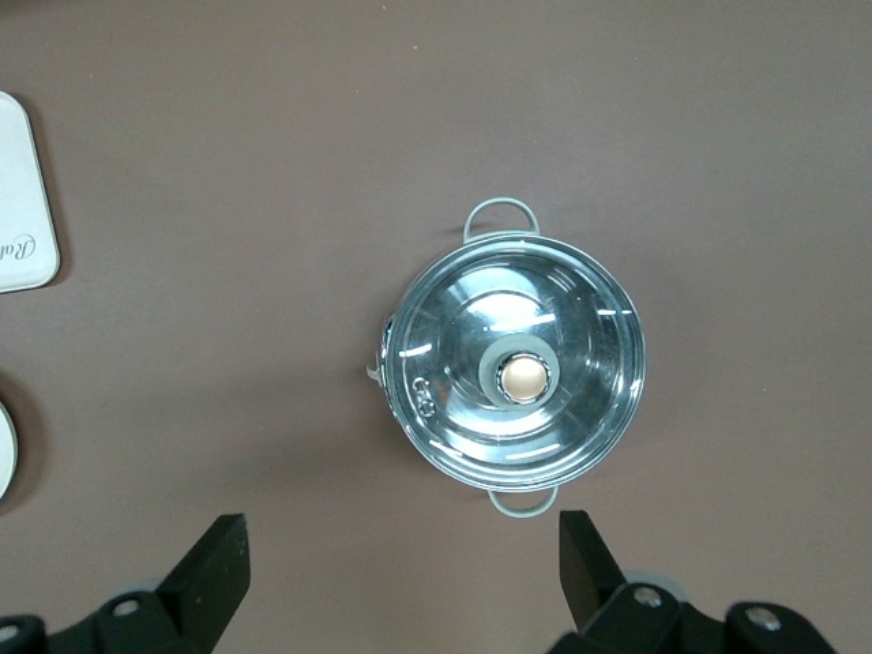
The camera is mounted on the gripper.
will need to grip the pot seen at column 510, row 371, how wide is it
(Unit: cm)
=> 24.4cm
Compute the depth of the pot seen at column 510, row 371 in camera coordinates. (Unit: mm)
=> 439mm
